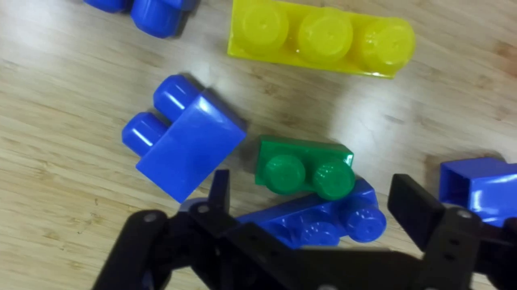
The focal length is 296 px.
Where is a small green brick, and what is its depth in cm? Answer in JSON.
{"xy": [303, 161], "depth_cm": 19.1}
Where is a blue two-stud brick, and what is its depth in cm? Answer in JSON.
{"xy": [194, 148], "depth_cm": 17.7}
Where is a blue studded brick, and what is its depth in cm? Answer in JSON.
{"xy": [323, 222], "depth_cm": 19.2}
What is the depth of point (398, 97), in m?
0.205
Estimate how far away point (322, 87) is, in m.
0.201
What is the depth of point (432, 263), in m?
0.080
